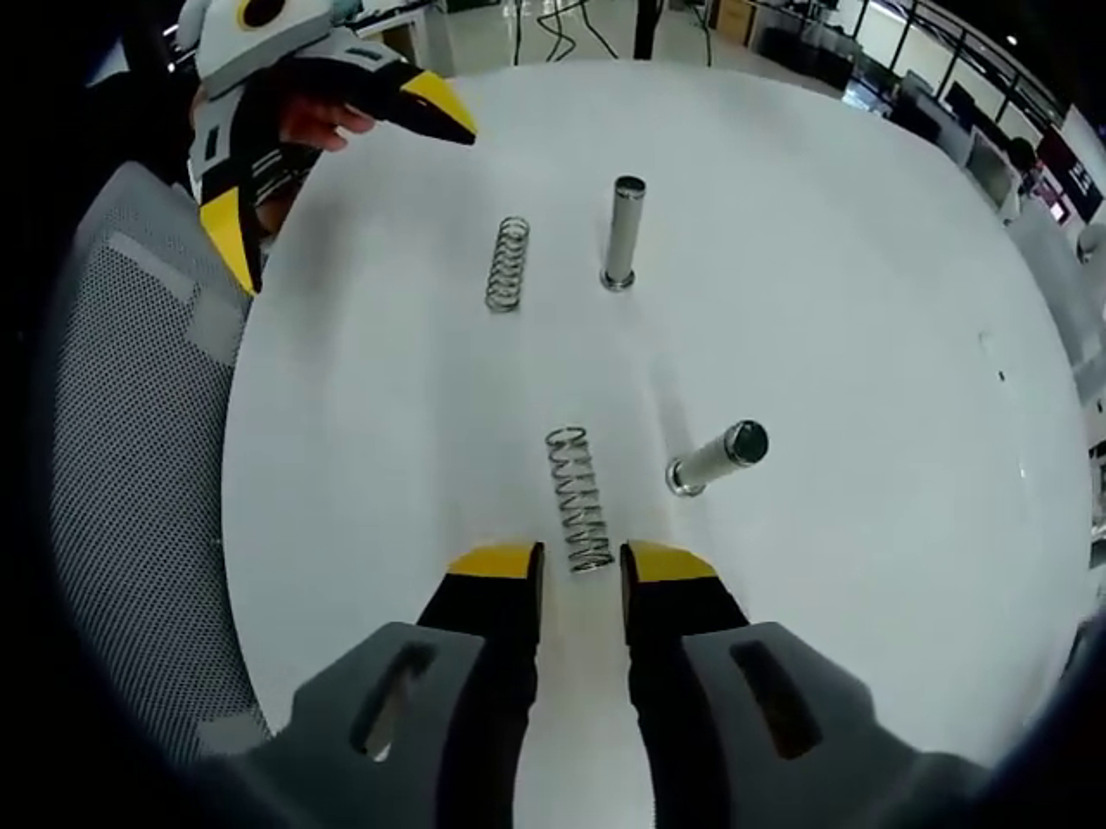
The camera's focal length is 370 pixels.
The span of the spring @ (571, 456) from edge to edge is 1.5 cm.
